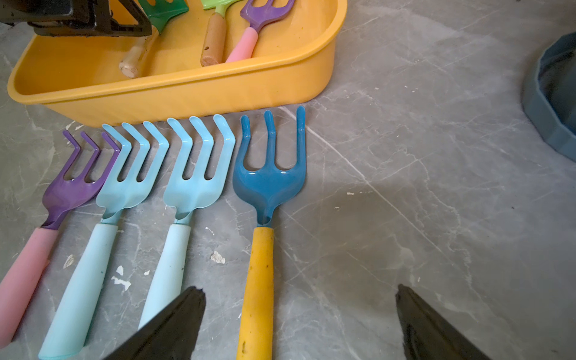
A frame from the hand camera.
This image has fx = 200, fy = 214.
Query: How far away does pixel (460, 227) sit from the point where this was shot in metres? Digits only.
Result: 0.157
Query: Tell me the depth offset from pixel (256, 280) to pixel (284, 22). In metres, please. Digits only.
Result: 0.118
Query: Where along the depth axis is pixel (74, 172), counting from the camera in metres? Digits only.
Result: 0.256
